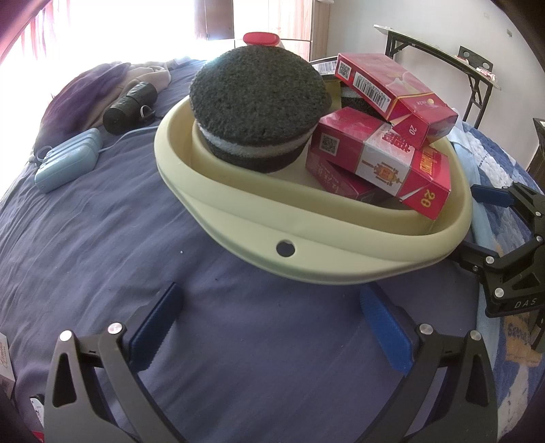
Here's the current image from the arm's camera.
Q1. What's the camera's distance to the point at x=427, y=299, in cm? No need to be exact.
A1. approx. 11 cm

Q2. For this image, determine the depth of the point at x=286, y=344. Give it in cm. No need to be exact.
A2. approx. 10 cm

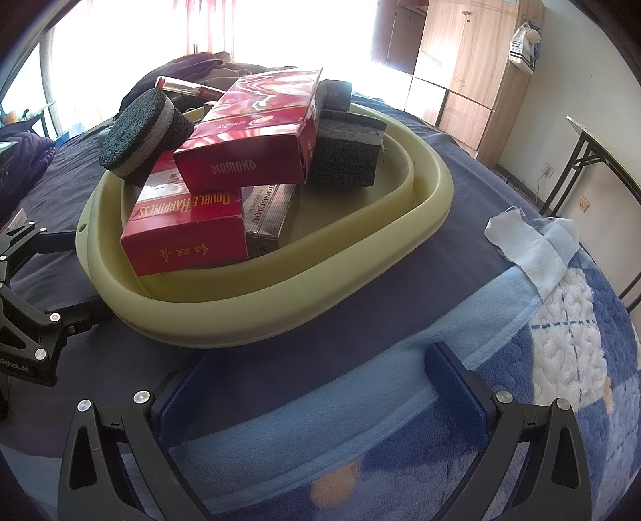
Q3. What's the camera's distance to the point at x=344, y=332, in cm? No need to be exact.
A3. approx. 12 cm

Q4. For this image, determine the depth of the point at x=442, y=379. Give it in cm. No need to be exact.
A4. approx. 9 cm

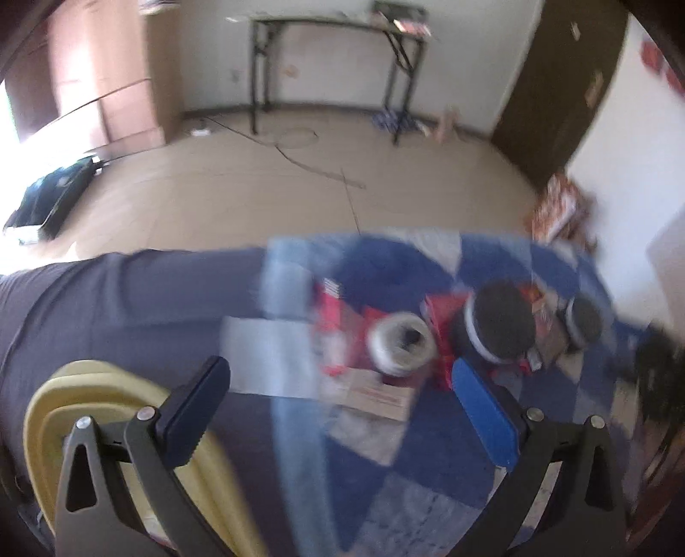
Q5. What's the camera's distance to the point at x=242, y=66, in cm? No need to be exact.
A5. approx. 123 cm

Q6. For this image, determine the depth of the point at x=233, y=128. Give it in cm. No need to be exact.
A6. approx. 135 cm

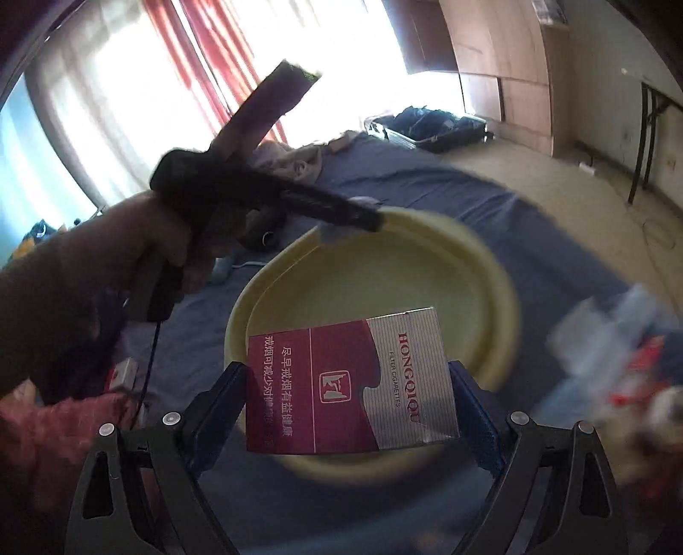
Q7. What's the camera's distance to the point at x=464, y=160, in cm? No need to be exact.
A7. approx. 143 cm

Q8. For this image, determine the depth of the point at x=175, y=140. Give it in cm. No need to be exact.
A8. approx. 160 cm

